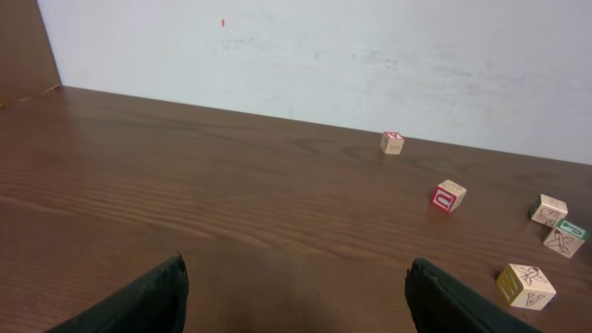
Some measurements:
<question>the depth at pixel (x=561, y=203)?</question>
<answer>40.5 centimeters</answer>
<question>i need the depth for pixel (x=399, y=74)</question>
<answer>55.1 centimeters</answer>
<question>Pixel (x=452, y=39) is further than pixel (x=523, y=258) by how much?</question>
<answer>16.0 centimeters</answer>
<question>What's the distance from my viewpoint to pixel (x=447, y=249)?</question>
<answer>35.2 centimeters</answer>
<question>In this photo, does pixel (x=371, y=80) lie less than 110 centimeters from the point the shot was taken from?</question>
<answer>yes</answer>
<question>Guess how far pixel (x=408, y=192) is from the lens.</question>
<answer>44.3 centimeters</answer>
